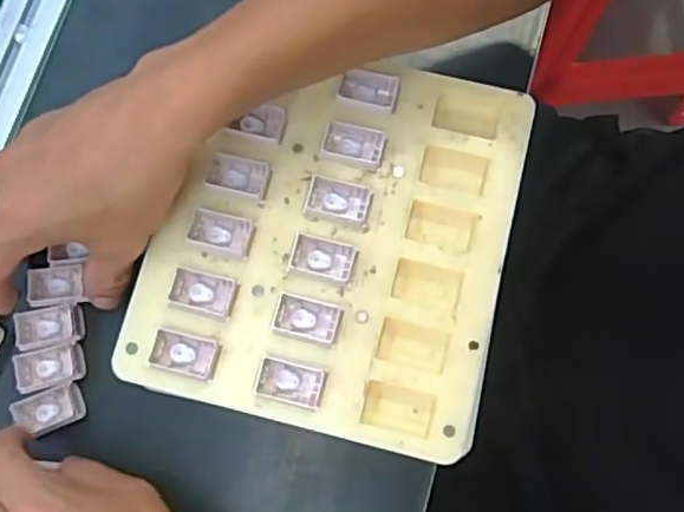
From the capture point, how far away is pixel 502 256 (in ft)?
1.17

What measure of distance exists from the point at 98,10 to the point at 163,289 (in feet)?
0.68

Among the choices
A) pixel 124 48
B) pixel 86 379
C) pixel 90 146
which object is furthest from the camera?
pixel 124 48

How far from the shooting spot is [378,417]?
34.6 centimetres

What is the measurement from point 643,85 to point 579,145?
0.66 metres

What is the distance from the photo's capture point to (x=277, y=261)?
35.7cm

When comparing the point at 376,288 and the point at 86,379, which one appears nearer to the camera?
the point at 376,288

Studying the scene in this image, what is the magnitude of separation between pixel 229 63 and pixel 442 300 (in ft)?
0.52

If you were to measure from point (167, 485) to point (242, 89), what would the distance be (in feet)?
0.71

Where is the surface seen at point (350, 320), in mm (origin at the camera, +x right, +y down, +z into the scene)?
(4, 32, 350)

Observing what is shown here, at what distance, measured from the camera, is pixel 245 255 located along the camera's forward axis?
35.8 cm

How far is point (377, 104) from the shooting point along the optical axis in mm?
378

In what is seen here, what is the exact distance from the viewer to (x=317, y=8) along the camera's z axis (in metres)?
0.30

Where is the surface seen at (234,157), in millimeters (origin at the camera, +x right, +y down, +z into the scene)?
(-57, -53, 371)

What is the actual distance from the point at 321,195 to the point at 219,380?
0.11 metres

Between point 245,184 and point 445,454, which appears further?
point 245,184

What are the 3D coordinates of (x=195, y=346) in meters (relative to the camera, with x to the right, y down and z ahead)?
(-0.074, 0.046, 0.352)

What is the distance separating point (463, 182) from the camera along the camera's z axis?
37.6cm

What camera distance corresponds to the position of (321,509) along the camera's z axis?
1.240 ft

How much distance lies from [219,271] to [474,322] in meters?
0.13

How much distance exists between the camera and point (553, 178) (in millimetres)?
511

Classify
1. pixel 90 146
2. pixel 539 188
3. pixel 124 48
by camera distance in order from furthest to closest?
pixel 539 188
pixel 124 48
pixel 90 146

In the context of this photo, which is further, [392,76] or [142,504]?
[392,76]
